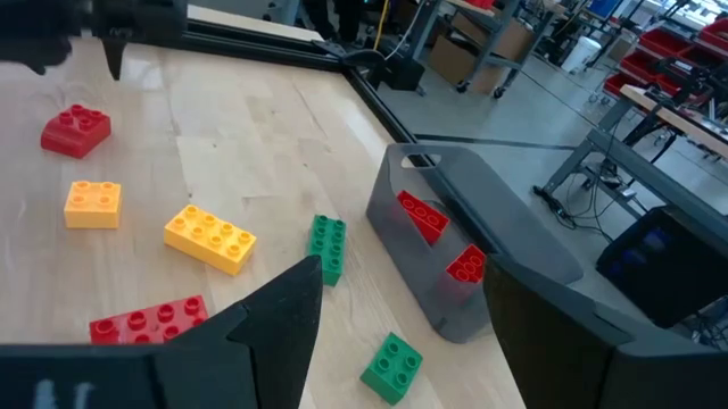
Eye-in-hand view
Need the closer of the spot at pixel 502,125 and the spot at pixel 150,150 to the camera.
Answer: the spot at pixel 150,150
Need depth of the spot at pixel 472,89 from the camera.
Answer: roughly 143.6 inches
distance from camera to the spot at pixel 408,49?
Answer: roughly 119.2 inches
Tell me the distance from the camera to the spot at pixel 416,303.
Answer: roughly 13.5 inches
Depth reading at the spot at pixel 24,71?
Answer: roughly 14.5 inches
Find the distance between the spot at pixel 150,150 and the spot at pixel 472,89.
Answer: roughly 145.5 inches
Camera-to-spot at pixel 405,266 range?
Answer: roughly 13.9 inches
